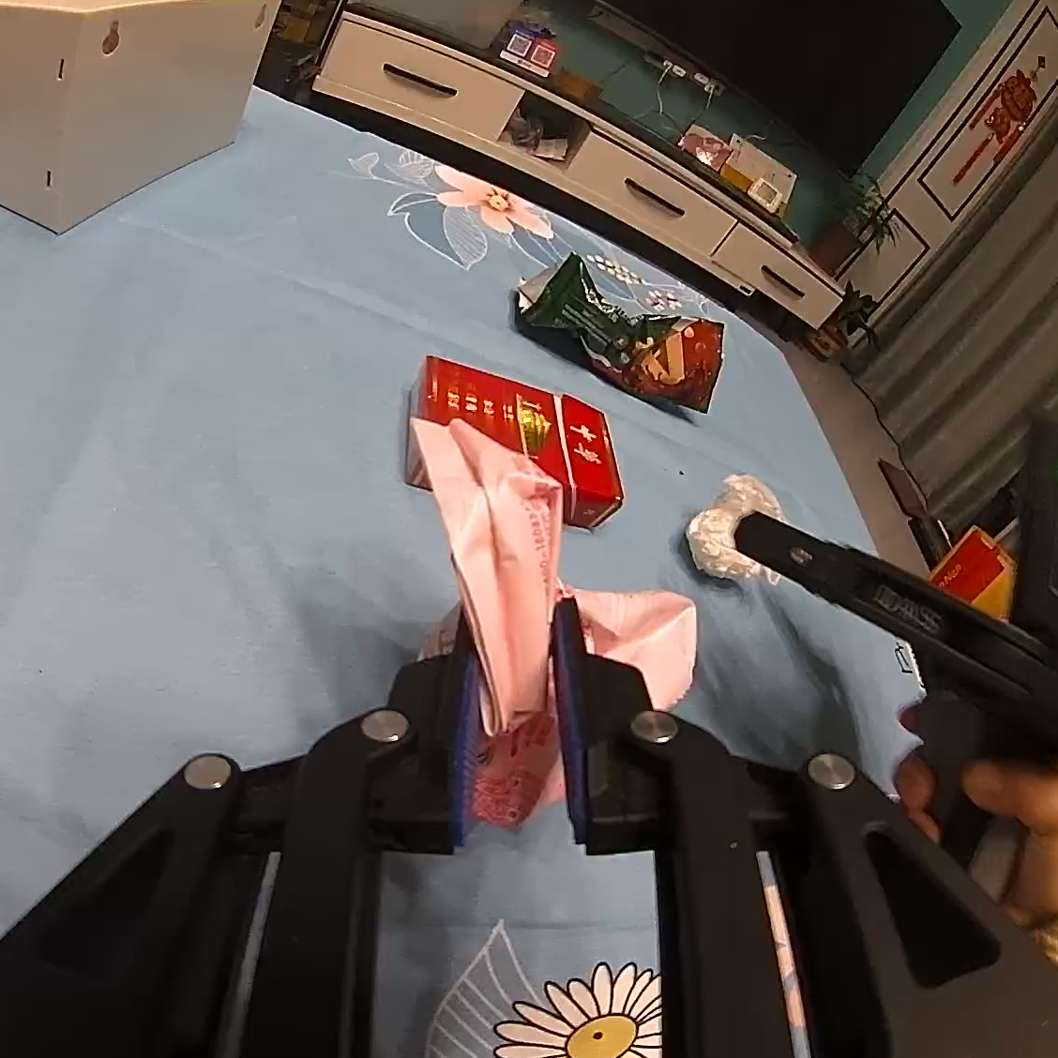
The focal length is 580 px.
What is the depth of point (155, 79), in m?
0.203
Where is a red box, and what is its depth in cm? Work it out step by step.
Position in the image: (566, 435)
Edges: (426, 358), (622, 493)
Size in the image = √((622 − 426)² + (493 − 358)²) = 238 px
True size ≈ 10.1 cm
Distance from the camera = focal length × true size / size in the image = 580 × 10.1 / 238 = 24.6 cm
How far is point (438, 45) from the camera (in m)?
1.308
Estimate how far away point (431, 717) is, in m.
0.082
